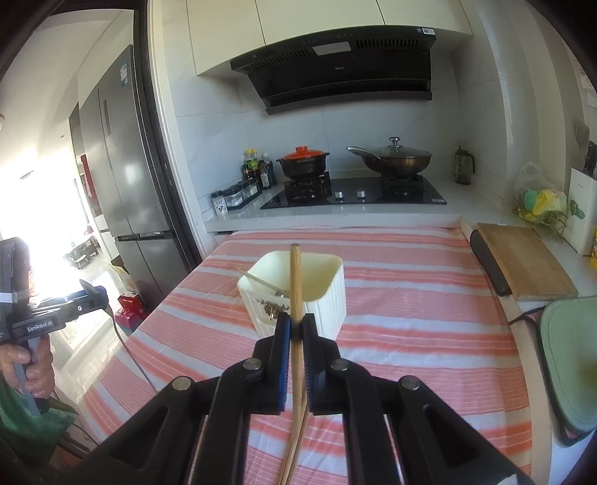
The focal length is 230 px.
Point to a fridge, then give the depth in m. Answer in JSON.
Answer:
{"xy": [126, 168], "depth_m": 0.893}

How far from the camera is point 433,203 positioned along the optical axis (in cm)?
70.9

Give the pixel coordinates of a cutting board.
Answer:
(522, 265)

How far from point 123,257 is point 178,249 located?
0.805 metres

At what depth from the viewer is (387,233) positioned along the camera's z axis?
2.253 feet

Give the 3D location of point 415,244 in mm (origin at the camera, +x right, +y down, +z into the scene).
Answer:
(352, -38, 600)

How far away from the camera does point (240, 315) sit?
493 mm

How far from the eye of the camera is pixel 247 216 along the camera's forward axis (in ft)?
2.984

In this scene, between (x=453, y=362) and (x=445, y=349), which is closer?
(x=453, y=362)

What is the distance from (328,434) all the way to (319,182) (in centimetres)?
96.0

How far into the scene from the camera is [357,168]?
3.860ft

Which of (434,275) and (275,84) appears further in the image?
(275,84)

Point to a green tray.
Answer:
(571,354)

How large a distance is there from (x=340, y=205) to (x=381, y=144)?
1.805ft

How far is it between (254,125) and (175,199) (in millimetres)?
709

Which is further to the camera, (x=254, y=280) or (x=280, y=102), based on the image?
(x=280, y=102)

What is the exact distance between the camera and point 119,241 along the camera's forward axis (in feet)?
4.223

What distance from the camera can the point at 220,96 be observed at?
3.177 feet

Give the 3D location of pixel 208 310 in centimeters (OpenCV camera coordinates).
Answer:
(-20.9, 12.9, 52.2)

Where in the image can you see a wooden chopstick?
(294, 283)

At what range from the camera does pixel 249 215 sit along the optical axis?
926 millimetres
